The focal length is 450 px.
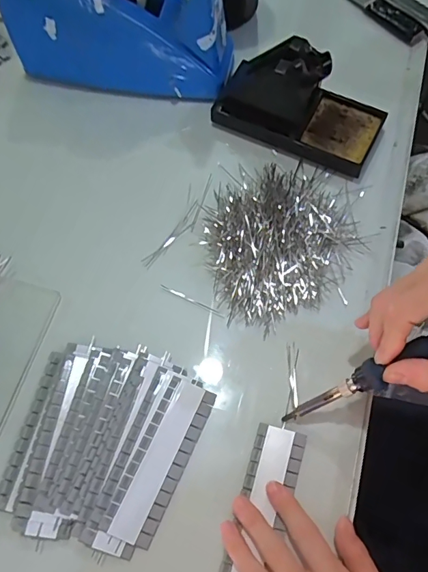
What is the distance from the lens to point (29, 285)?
0.41m

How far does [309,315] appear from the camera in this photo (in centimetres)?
39.1

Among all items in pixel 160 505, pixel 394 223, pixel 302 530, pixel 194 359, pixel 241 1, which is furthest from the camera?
pixel 241 1

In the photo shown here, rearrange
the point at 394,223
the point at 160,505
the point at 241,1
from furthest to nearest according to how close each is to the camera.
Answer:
the point at 241,1
the point at 394,223
the point at 160,505

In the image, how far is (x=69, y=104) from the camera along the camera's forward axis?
51.3cm

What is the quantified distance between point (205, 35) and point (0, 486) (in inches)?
16.96

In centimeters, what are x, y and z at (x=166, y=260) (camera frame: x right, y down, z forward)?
(-4.2, -2.1, 41.8)

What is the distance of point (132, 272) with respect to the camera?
41.1cm

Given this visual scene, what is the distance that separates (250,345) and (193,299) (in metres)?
0.07

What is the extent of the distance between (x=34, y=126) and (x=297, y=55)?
27.0cm

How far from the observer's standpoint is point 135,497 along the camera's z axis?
1.047ft

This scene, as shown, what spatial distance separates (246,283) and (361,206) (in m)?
0.14

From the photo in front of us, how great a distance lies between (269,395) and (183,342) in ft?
0.28

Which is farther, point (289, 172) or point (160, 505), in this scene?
point (289, 172)

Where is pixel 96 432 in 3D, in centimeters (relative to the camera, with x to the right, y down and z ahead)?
(-9.1, 11.4, 34.0)

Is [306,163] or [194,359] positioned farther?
[306,163]

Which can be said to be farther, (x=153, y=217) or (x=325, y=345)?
(x=153, y=217)

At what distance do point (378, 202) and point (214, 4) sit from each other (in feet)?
0.76

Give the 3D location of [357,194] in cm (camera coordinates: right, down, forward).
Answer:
(13.9, -8.6, 44.4)

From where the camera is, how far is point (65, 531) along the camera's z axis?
0.32m

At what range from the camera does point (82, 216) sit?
0.45m

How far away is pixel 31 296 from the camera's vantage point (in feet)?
1.33

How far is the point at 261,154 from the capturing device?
47.4 cm
